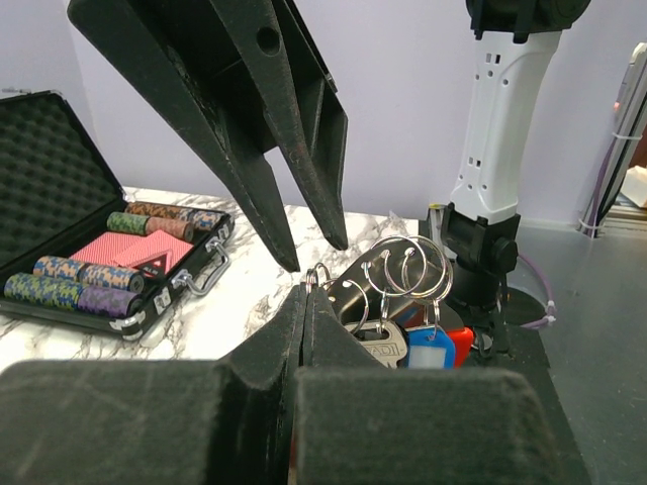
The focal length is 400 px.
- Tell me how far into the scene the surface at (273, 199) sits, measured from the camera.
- 180 millimetres
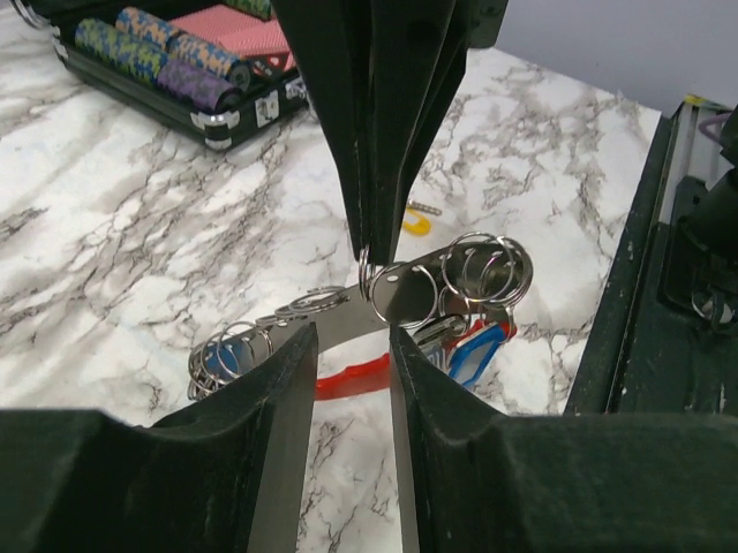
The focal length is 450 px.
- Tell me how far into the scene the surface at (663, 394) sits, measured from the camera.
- 298 millimetres
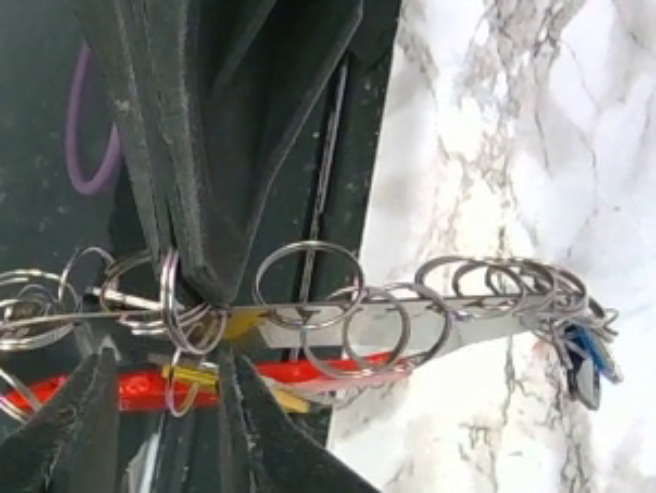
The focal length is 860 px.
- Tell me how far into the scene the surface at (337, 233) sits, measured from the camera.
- 438 millimetres
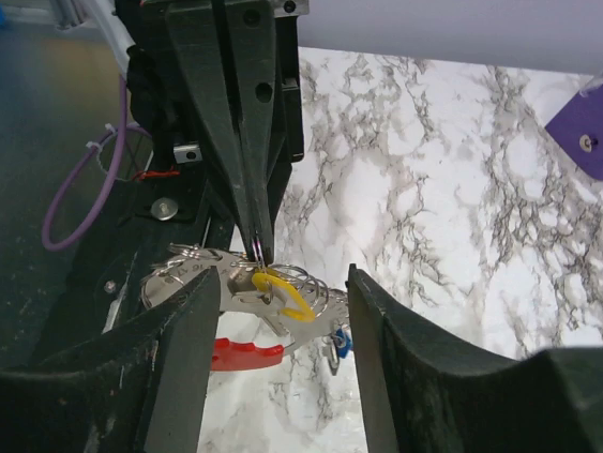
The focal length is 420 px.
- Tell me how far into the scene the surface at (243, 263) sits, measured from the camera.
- 194 millimetres
